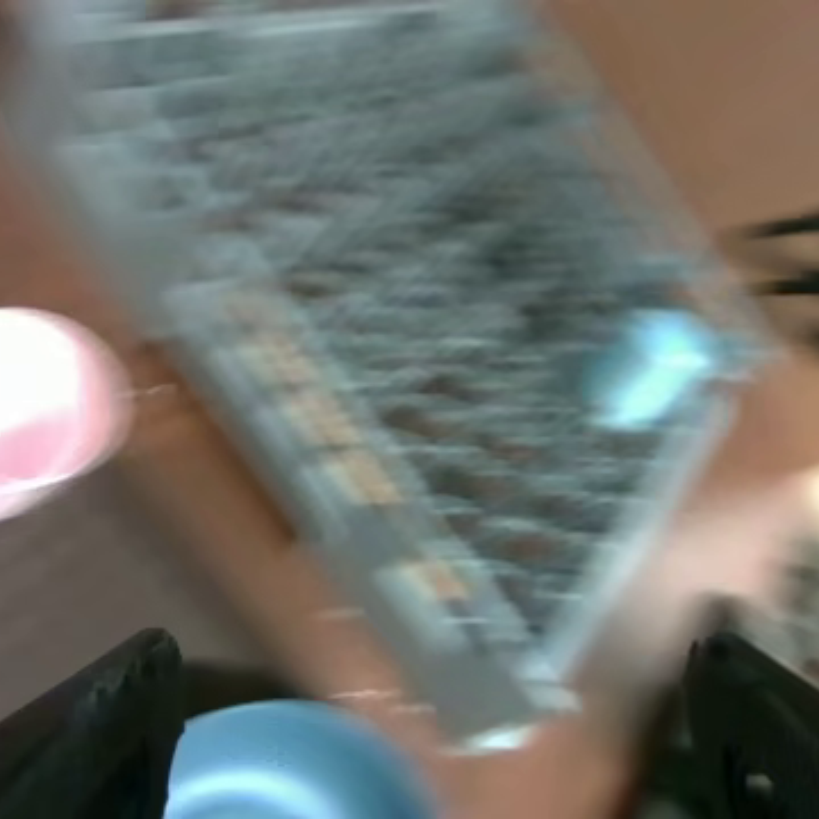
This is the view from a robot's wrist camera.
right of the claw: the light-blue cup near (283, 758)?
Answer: No.
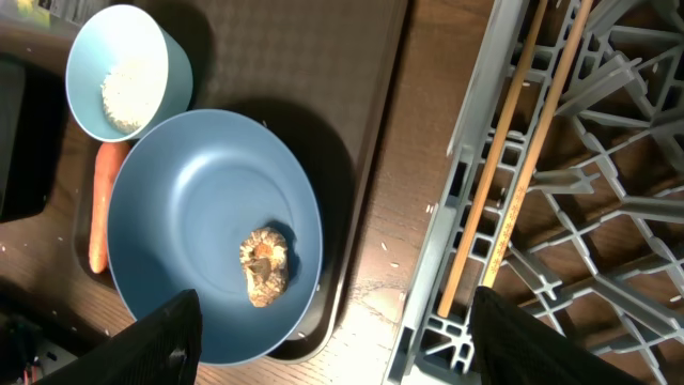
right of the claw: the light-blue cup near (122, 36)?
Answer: No.
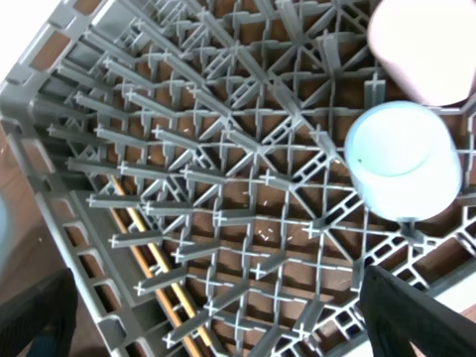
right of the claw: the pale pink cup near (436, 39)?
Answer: Yes.
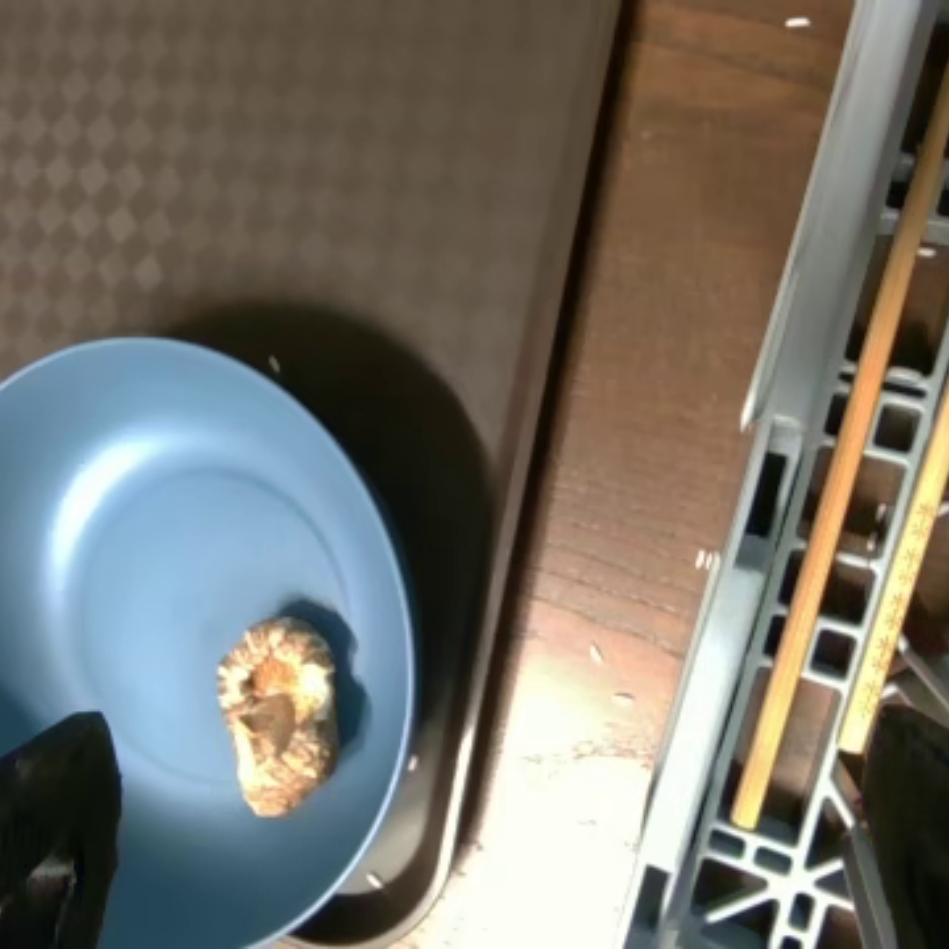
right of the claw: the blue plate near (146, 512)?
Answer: No.
